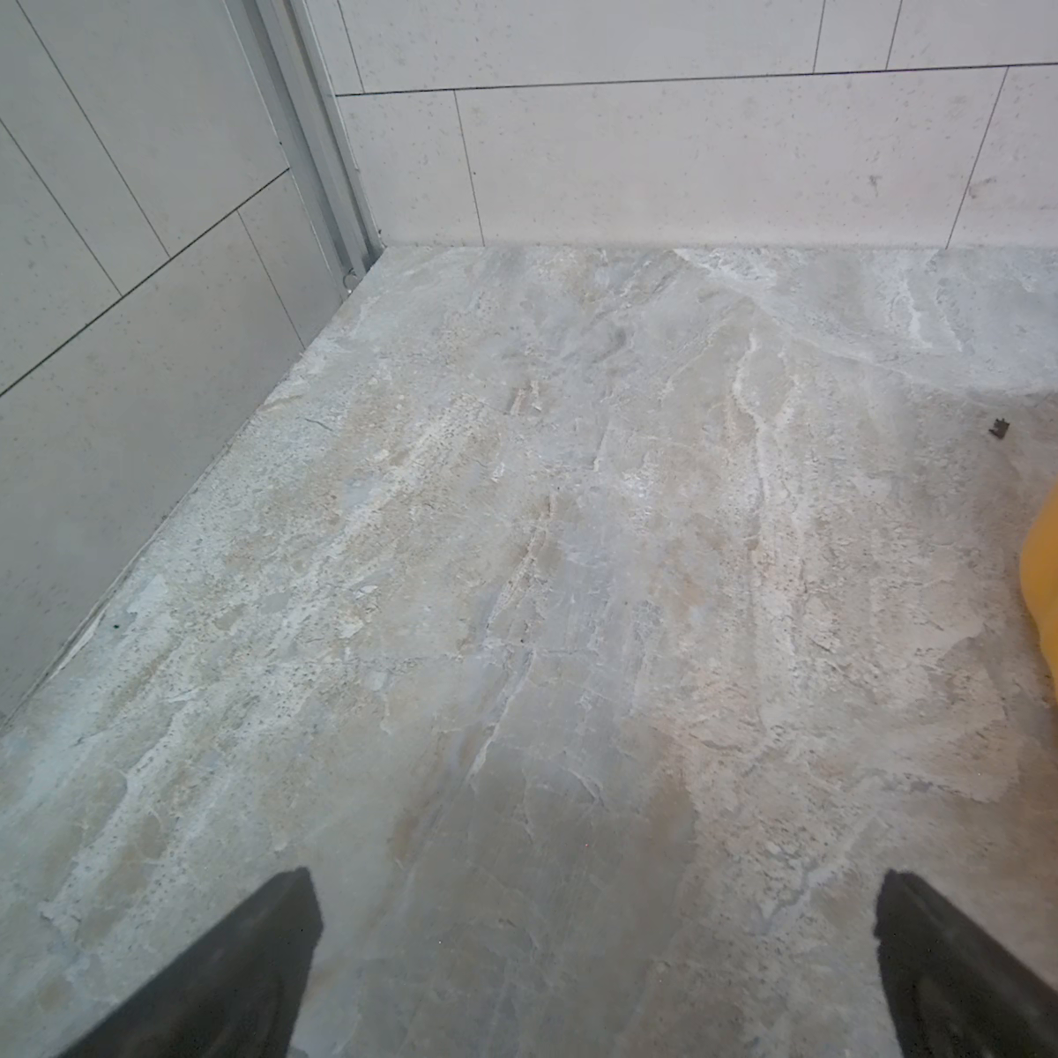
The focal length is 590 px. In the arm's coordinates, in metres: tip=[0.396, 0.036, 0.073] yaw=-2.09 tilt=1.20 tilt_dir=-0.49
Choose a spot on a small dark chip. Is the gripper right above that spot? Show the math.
Small dark chip: pixel (998, 427)
Where the gripper would land: (609, 981)
Offset right in the picture ≈ 0.166 m
Offset up in the picture ≈ 0.173 m
Picture right, in the arm's axes = (cos(yaw), sin(yaw)) = (cos(-2.09), sin(-2.09)) = (-0.496, -0.868)
Picture up, in the arm's axes = (-sin(yaw), cos(yaw)) = (0.868, -0.496)
Move = offset right × picture right + offset up × picture up = 0.166 × (-0.496, -0.868) + 0.173 × (0.868, -0.496) = (0.068, -0.230) m
Target = tip + move = (0.396, 0.036) + (0.068, -0.230) = (0.464, -0.194) m
Length of the move = √(0.068² + (-0.230)²) = 0.240 m
Lined up (within 0.02 m)? 0.240 ≥ 0.02, so no
